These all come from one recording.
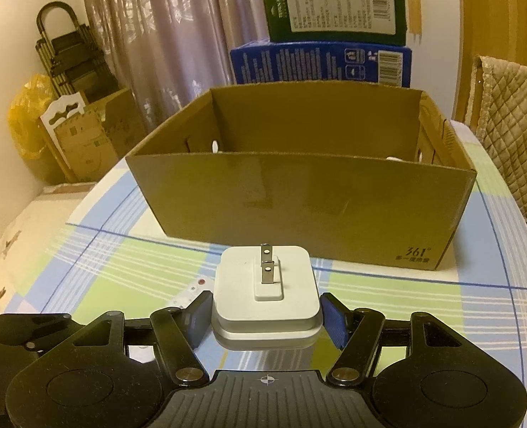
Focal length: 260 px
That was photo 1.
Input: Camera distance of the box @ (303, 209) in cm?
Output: 23.6cm
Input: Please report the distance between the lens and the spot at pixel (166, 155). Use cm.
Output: 23.9cm
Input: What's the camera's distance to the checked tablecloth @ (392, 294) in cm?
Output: 23.4cm
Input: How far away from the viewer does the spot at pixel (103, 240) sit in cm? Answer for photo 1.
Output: 36.7cm
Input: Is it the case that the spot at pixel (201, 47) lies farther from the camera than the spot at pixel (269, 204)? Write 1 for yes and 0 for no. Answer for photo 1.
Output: 1
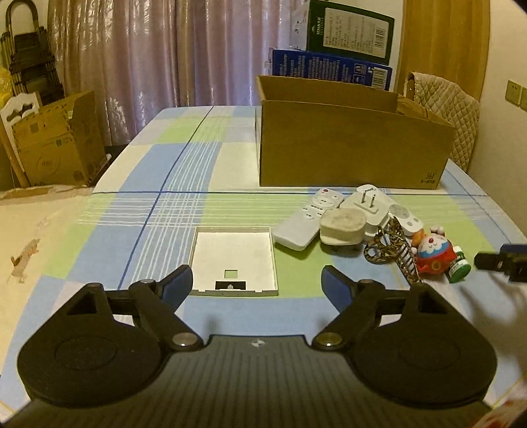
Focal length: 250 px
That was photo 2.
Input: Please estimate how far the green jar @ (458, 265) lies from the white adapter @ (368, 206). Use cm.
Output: 14.0cm
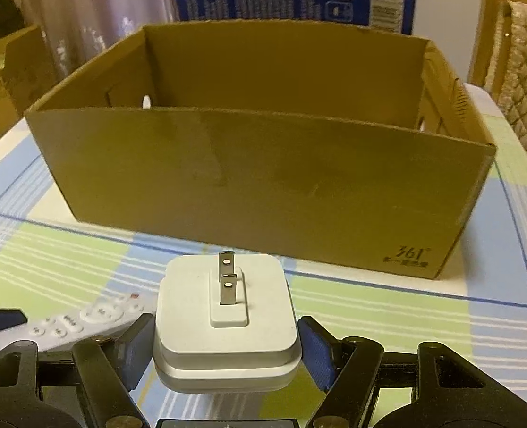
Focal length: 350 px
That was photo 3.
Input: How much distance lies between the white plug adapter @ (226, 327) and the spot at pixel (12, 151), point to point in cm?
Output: 49.6cm
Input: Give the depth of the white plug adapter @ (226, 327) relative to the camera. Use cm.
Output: 11.9cm
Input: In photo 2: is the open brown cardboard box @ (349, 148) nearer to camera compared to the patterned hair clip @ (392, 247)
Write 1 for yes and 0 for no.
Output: 0
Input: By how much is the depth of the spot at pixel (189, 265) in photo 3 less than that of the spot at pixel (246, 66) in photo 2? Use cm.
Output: 117.8cm
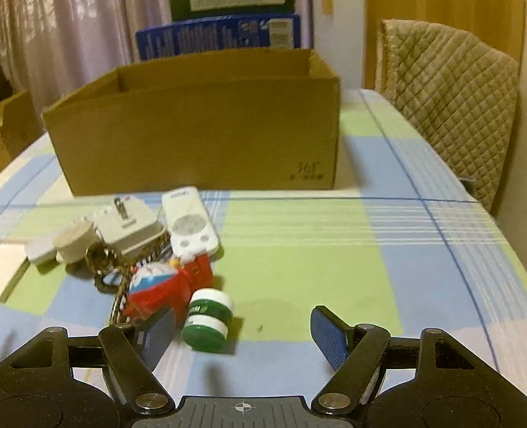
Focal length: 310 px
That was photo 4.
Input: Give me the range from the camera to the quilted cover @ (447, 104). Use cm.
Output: 62.8cm
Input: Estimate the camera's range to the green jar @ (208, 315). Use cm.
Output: 18.8cm
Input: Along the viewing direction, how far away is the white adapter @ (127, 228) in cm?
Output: 26.6cm
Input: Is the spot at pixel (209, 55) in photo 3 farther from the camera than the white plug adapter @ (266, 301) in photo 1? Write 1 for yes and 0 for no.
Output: 1
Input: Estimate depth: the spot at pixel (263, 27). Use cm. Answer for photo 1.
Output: 113.8cm
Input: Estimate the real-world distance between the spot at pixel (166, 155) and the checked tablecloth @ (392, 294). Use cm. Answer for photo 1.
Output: 25.9cm
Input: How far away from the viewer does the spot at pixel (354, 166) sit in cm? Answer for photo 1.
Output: 18.8cm
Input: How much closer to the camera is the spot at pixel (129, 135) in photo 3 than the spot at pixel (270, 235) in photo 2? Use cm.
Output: 5.0cm
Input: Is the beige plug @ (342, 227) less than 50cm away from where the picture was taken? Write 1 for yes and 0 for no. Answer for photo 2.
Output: 1
